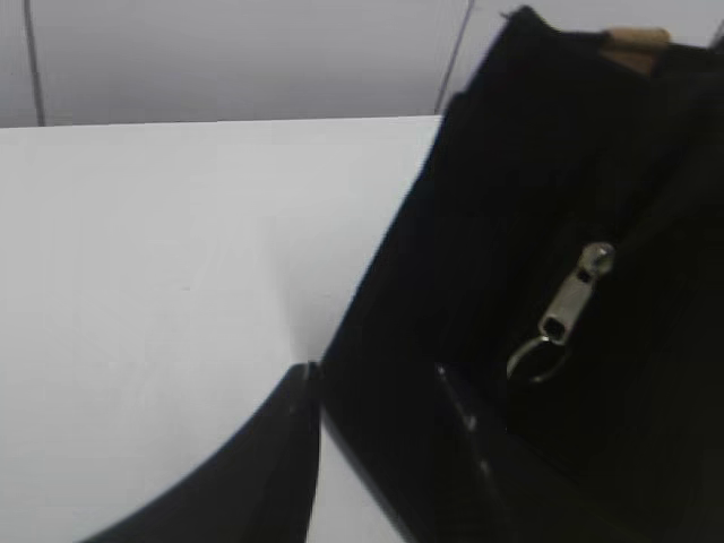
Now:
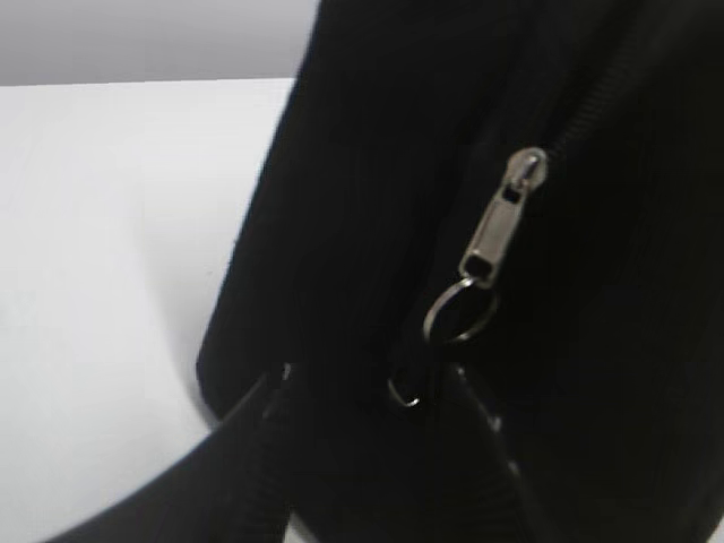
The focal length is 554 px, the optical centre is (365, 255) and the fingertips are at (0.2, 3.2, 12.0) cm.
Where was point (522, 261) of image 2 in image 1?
[587, 329]
